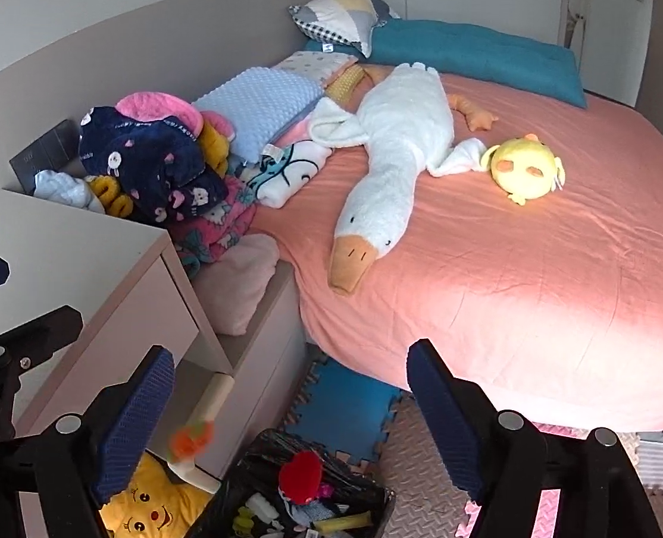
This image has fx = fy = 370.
* **the point at (358, 50)/the yellow star plush at (145, 520) farther from lens:** The point at (358, 50)
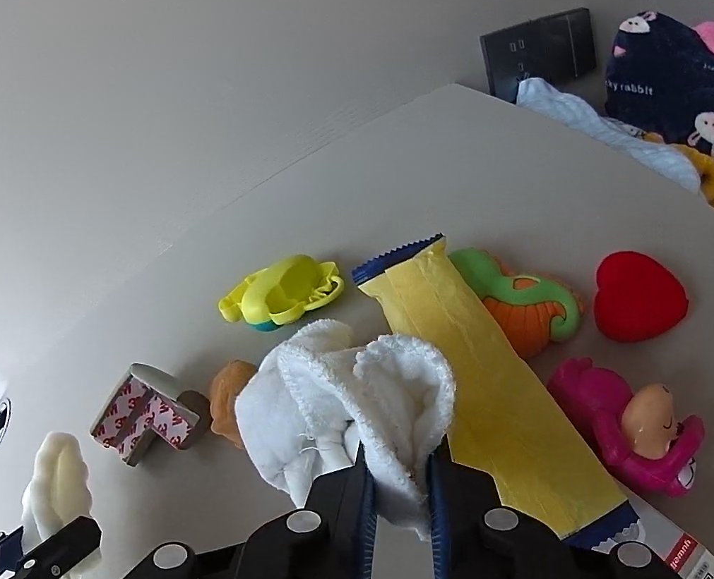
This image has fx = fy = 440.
* **the pink doll at (637, 427)/the yellow-green toy at (284, 293) farther from lens:** The yellow-green toy
